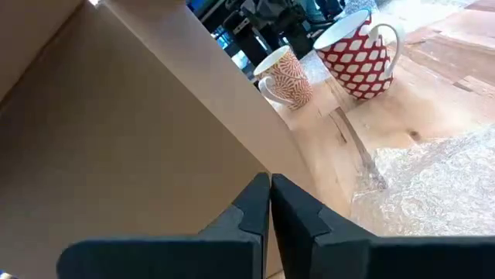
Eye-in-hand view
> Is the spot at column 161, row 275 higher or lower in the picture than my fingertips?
lower
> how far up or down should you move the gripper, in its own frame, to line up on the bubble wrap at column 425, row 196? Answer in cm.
down 6.5 centimeters
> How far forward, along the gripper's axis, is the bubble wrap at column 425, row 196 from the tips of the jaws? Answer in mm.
approximately 94 millimeters
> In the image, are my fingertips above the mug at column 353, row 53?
no
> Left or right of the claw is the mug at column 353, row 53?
right
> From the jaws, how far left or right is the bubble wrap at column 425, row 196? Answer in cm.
right 14.5 centimeters
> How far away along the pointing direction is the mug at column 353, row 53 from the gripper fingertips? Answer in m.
approximately 0.255 meters
